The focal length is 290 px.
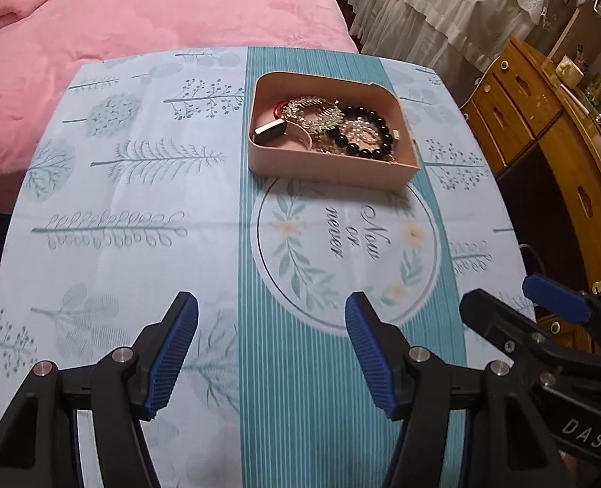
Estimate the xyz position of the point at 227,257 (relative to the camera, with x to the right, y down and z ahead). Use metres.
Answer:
(-0.066, 0.013, 0.263)

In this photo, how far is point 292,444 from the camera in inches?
8.30

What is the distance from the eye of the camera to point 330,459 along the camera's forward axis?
0.209 meters

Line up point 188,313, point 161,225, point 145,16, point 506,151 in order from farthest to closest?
1. point 506,151
2. point 145,16
3. point 161,225
4. point 188,313

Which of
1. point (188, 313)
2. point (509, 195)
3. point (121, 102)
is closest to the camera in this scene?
point (188, 313)

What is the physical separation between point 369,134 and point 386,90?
6.2 centimetres

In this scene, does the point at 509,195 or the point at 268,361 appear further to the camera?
the point at 509,195

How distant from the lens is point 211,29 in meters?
0.597

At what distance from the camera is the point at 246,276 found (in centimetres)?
25.9

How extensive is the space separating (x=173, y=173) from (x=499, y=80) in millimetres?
1084

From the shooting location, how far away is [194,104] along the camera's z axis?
12.82 inches

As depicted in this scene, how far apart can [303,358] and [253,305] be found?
64 mm

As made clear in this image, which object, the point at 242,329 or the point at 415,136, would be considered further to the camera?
the point at 415,136

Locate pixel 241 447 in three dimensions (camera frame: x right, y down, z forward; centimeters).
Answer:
(-4.4, 17.5, 20.3)

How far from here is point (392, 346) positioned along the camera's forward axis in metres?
0.089

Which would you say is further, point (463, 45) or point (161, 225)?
point (463, 45)

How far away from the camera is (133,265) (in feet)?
0.795

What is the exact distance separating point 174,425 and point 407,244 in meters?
0.286

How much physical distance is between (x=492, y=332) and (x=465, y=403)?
0.160 ft

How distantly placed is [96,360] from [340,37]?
861mm

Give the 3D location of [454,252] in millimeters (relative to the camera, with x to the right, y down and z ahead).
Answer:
(179, 13, 308)

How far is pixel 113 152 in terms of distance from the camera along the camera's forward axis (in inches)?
11.07

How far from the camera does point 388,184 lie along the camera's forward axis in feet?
1.018
